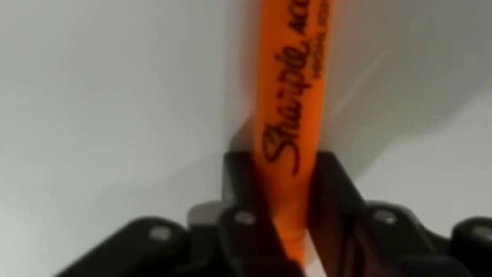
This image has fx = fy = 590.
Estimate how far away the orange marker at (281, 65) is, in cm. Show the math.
Physical span ≈ 1.6 cm
Edges: (257, 63), (326, 70)
Span in pixels = sqrt((326 - 257)^2 + (70 - 63)^2) = 69 px
Depth = focal length * physical span / span in pixels = 590 * 1.6 / 69 = 13.7 cm
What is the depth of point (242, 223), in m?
0.125
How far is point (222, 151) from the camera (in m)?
0.167
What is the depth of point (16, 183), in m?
0.173
